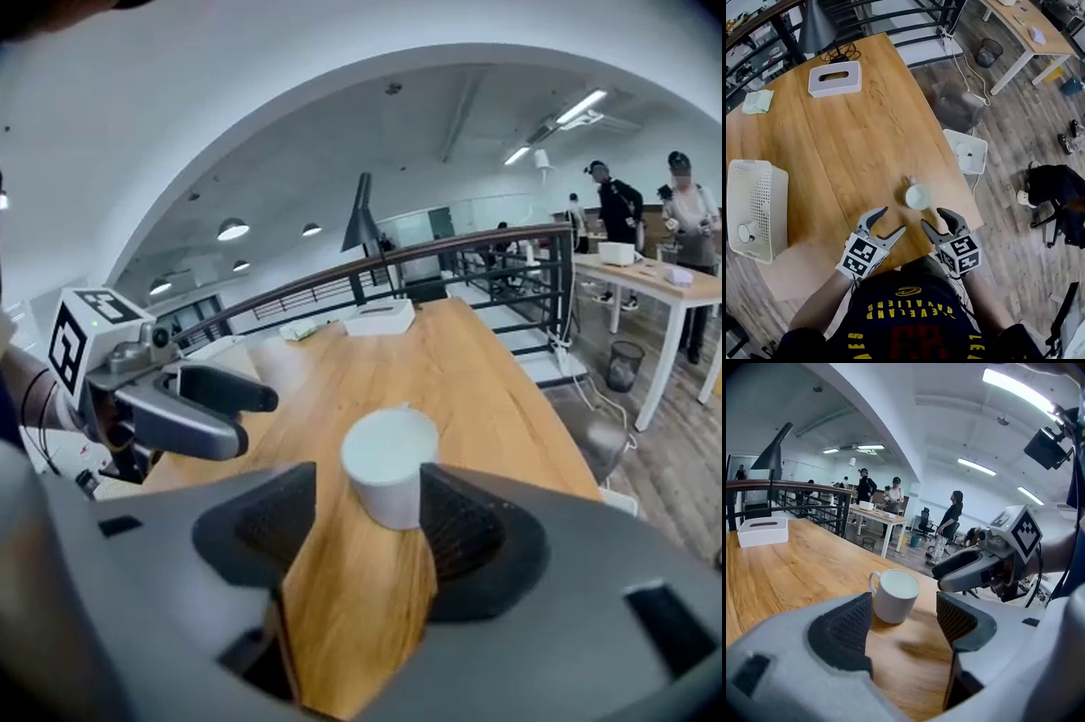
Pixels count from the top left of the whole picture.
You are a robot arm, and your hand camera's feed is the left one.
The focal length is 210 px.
Next, the distance between the cup at [390, 466] and the point at [382, 169]. Measure in cm.
=> around 609.5 cm
Which of these two is further from the camera: the cup at [390, 466], the point at [385, 241]?
=> the point at [385, 241]
Estimate the extra distance from the camera to the point at [268, 245] compared with the point at [204, 323]. Measure in cm.
=> around 395.1 cm
